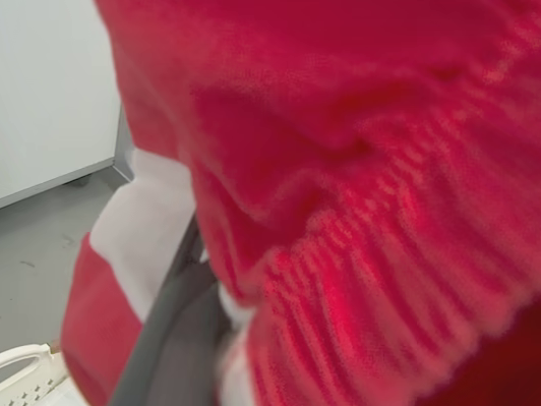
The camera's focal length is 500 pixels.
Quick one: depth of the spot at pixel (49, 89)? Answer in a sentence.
The spot at pixel (49, 89) has a depth from the camera of 60 centimetres.
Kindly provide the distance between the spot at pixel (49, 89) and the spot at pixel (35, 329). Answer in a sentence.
The distance of the spot at pixel (49, 89) from the spot at pixel (35, 329) is about 30 centimetres.
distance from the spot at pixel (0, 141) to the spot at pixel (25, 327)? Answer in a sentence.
Between the spot at pixel (0, 141) and the spot at pixel (25, 327), the distance is 24 centimetres.
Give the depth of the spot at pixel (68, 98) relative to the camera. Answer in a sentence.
The distance between the lens and the spot at pixel (68, 98) is 64 centimetres.
